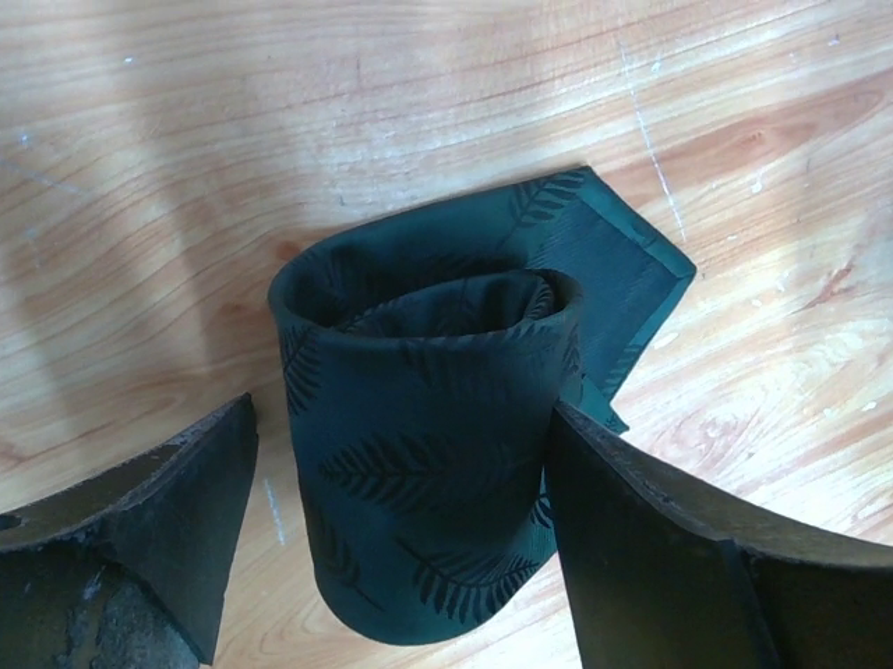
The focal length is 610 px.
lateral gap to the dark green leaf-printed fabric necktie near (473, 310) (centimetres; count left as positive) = -2
